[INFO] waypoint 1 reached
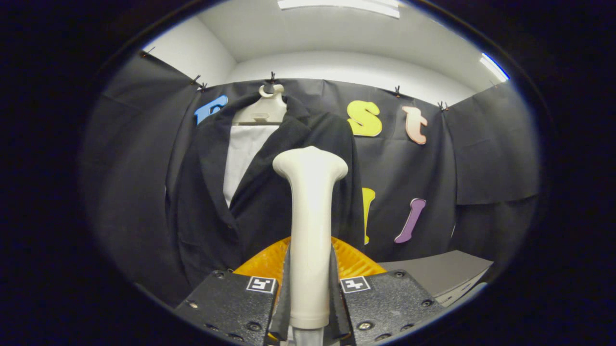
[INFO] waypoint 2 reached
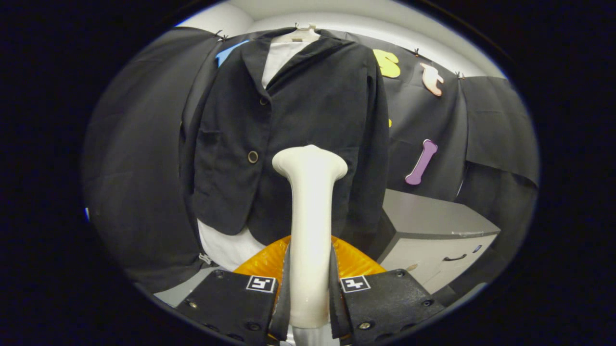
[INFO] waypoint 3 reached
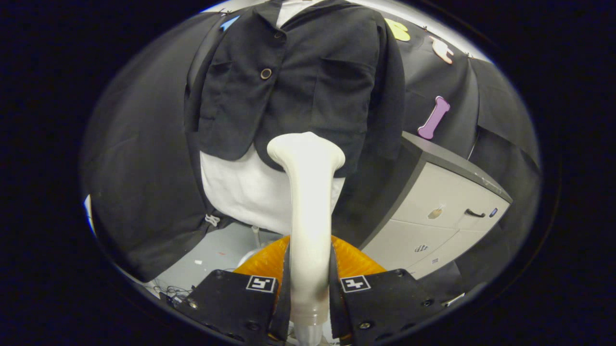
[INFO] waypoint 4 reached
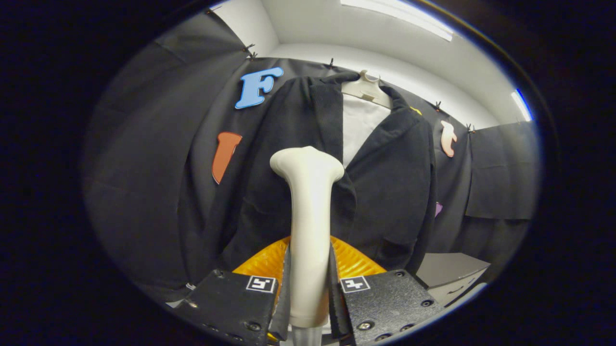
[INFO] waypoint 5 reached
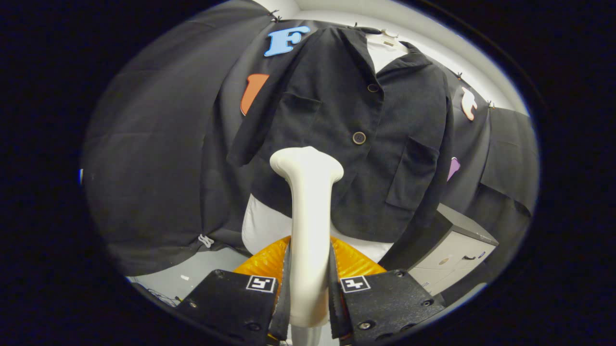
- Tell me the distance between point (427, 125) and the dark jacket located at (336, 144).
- about 8.3 inches
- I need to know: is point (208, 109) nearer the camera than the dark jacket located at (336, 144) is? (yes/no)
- no
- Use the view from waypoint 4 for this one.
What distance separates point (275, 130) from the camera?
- about 10.9 inches
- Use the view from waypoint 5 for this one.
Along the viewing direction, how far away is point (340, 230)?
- about 11.0 inches
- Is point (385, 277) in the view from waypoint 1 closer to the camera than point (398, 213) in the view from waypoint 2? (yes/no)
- yes
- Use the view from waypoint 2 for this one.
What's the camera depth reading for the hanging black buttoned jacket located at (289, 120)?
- about 10.4 inches
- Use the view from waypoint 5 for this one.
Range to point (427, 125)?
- about 9.6 inches
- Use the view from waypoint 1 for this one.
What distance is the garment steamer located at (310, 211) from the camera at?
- about 5.0 inches
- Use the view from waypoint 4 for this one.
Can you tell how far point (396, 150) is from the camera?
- about 10.5 inches
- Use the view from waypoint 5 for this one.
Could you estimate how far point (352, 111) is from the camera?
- about 10.2 inches
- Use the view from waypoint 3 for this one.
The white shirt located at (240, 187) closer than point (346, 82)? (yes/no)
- no
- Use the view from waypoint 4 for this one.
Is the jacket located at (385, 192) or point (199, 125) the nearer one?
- the jacket located at (385, 192)
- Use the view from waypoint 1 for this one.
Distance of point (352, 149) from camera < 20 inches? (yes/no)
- yes
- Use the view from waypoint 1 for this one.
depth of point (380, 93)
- about 29.7 inches
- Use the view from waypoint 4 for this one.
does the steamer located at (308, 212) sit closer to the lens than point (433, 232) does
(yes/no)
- yes
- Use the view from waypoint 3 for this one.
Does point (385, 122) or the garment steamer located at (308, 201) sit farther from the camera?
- point (385, 122)
